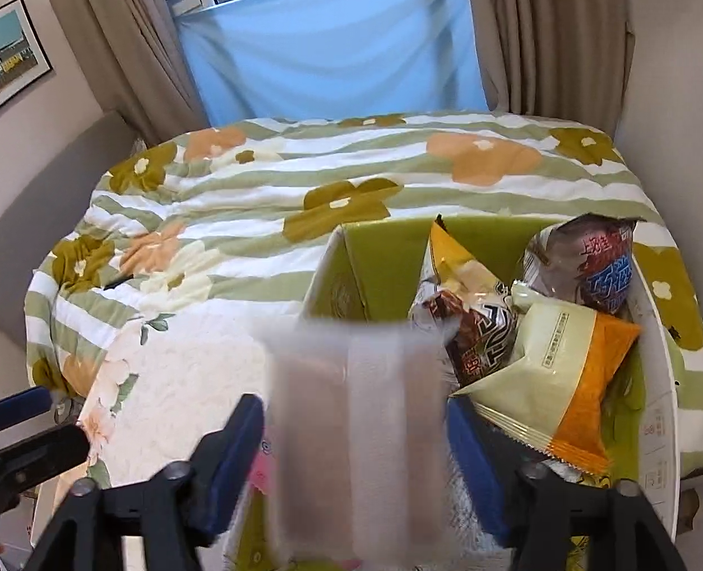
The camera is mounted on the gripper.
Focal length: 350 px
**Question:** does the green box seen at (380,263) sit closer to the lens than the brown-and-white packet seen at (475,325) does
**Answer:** Nope

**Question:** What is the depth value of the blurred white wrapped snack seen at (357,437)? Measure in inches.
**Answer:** About 5.3 in from the camera.

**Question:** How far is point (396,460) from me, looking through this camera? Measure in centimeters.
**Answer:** Somewhere near 12.8 cm.

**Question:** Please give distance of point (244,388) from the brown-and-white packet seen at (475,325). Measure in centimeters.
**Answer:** About 26.4 cm, straight-line.

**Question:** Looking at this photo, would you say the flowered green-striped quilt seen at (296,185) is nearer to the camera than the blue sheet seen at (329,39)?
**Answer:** Yep

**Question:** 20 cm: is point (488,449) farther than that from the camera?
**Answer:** Nope

